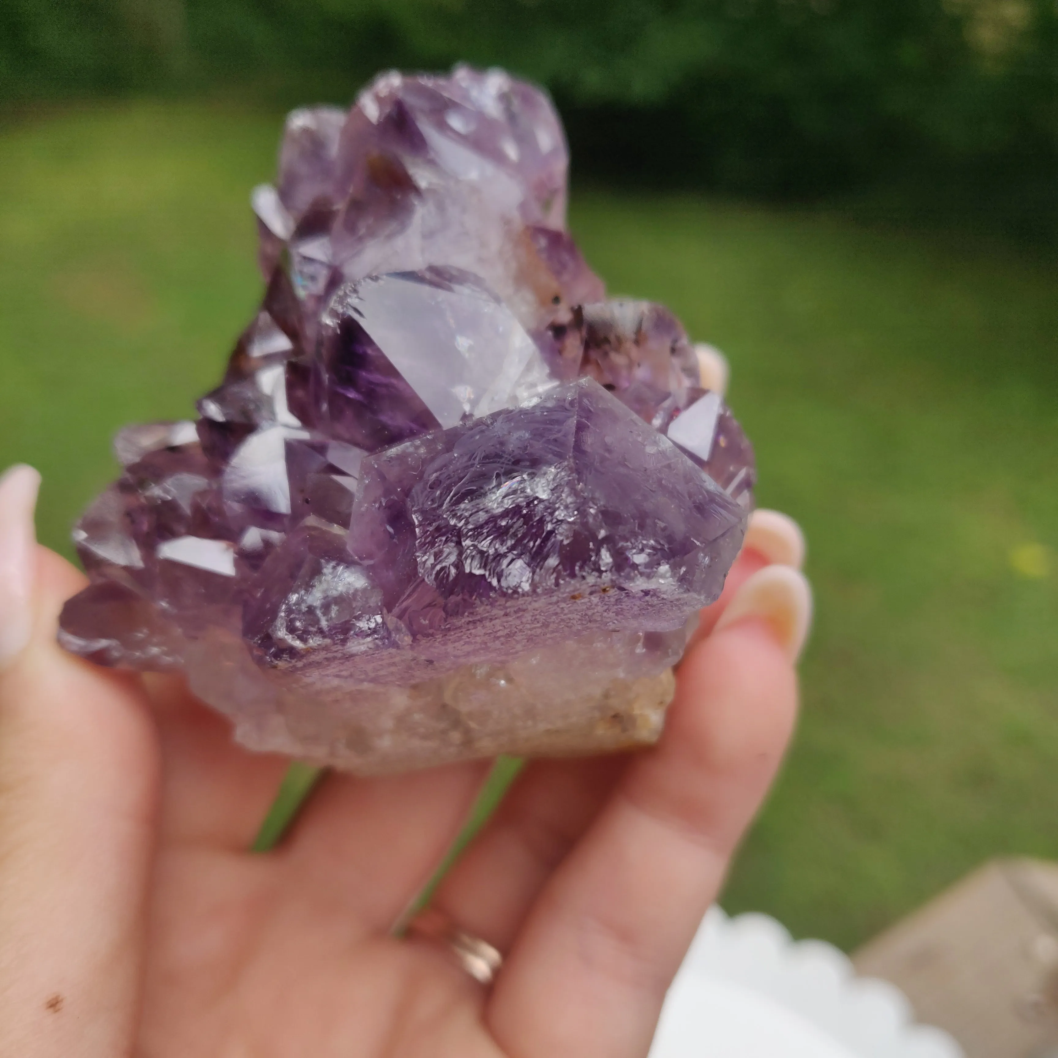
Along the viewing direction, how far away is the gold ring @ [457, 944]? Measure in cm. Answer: roughly 21.5 cm
